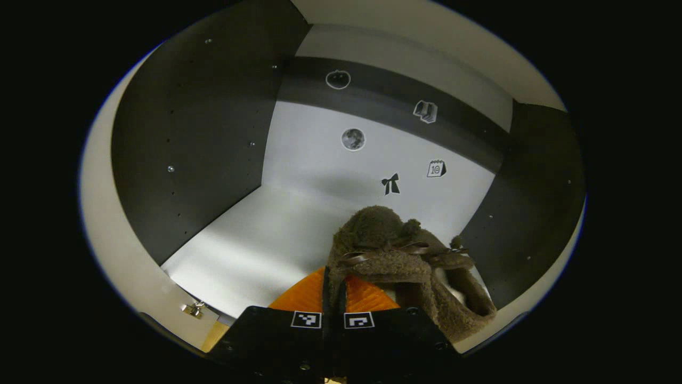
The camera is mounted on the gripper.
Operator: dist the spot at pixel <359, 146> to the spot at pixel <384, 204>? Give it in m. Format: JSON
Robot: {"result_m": 0.133}
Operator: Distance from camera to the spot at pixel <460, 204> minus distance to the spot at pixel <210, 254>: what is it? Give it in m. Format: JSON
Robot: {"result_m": 0.156}
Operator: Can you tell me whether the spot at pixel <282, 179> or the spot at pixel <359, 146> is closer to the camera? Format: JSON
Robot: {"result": "spot at pixel <359, 146>"}
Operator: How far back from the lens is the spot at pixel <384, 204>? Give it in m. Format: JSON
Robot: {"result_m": 0.320}
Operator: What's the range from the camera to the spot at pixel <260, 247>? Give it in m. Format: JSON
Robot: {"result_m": 0.193}
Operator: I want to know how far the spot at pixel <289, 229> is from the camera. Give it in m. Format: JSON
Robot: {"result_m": 0.249}
